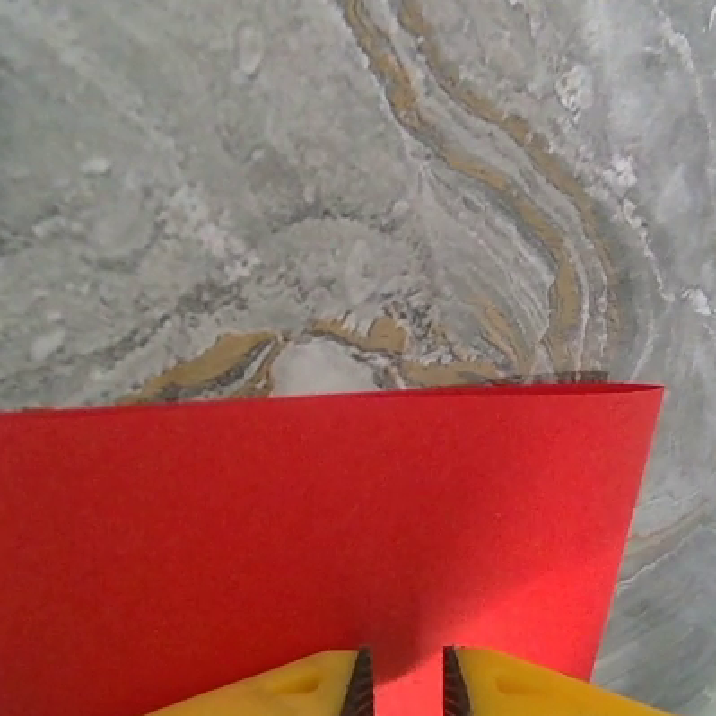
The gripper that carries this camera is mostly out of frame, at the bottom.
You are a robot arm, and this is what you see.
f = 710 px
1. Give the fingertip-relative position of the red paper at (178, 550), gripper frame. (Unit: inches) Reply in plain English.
About 0.9 in to the left, 1.1 in up and 0.4 in back.
